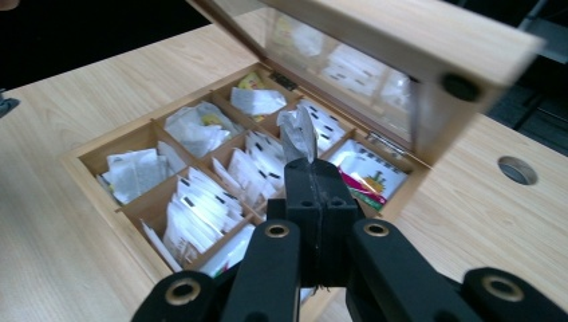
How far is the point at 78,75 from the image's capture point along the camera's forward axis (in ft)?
1.360

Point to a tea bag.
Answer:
[299, 136]

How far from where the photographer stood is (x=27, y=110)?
1.188ft

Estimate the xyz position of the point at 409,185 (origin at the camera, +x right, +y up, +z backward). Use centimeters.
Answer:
(10.8, -2.1, -24.9)

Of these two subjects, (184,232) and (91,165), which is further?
(91,165)

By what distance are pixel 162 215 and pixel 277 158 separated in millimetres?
104

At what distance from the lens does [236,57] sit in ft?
1.589

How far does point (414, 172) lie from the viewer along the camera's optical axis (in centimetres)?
25.9

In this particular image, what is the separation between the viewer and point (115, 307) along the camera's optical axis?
0.766ft

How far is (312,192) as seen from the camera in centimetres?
8.5

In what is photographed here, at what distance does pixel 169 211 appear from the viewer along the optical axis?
0.219 meters

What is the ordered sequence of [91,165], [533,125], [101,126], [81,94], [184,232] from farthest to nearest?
[533,125] > [81,94] > [101,126] > [91,165] > [184,232]

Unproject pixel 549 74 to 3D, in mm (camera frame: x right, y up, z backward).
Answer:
(1634, 529, -1776)

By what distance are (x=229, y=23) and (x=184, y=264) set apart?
203 millimetres

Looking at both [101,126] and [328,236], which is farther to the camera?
[101,126]

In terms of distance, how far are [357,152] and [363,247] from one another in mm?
224

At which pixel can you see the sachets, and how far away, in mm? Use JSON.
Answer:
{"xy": [201, 201], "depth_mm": 222}

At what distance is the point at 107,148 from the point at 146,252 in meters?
0.110

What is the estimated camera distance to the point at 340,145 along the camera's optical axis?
0.282m
